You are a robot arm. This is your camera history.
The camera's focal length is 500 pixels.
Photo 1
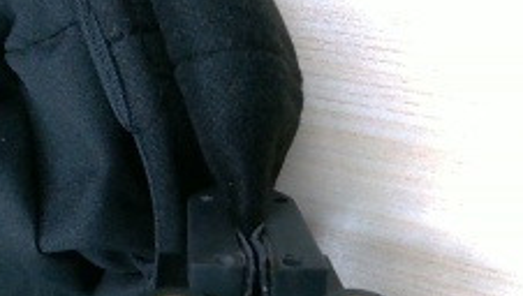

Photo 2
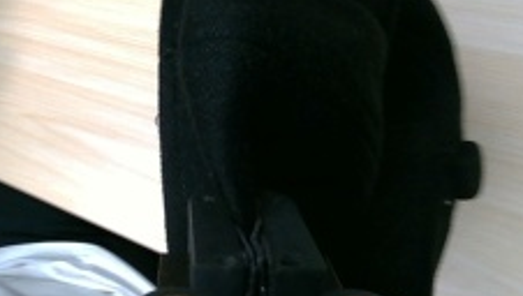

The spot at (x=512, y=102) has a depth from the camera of 0.300 metres.
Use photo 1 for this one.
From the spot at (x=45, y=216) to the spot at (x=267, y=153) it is 0.063 metres.
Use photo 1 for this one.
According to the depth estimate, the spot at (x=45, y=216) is 0.122 metres from the camera.
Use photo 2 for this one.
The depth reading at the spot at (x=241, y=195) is 0.100 metres.
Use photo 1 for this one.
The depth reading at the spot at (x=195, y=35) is 0.094 metres.
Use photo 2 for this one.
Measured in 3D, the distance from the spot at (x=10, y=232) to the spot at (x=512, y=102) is 0.525 metres.
